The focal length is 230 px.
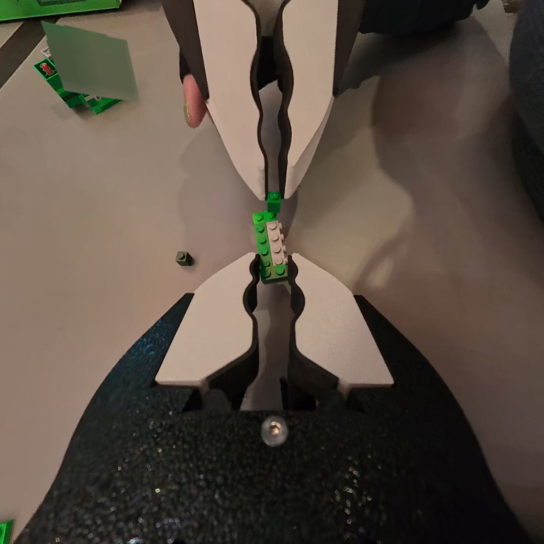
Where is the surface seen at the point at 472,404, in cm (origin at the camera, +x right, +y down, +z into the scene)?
(12.0, 7.9, 13.6)

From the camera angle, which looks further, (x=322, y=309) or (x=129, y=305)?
(x=129, y=305)

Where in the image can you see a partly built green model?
(75, 97)

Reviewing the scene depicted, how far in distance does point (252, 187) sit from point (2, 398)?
0.212 m

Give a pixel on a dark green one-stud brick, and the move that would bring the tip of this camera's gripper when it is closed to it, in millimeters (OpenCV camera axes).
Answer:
(183, 259), offset (-65, 0, 24)

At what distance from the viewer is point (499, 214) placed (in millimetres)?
178

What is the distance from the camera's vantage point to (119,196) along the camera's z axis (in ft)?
0.665

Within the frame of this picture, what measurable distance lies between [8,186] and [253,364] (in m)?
0.298

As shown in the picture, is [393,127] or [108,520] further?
[393,127]

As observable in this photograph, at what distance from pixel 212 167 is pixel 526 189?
261mm

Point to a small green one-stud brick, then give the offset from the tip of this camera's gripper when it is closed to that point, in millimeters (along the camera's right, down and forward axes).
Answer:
(273,202), offset (1, -32, -10)

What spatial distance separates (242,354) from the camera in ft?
0.231

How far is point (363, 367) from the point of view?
67 millimetres

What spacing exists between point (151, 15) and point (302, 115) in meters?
0.364

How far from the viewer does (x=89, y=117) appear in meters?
0.240

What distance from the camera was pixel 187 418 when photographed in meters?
0.051

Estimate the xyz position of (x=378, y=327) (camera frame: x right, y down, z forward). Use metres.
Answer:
(0.037, 0.019, 0.080)

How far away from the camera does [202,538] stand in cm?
3.7

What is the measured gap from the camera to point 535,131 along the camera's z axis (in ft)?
0.461

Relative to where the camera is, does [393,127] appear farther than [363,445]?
Yes
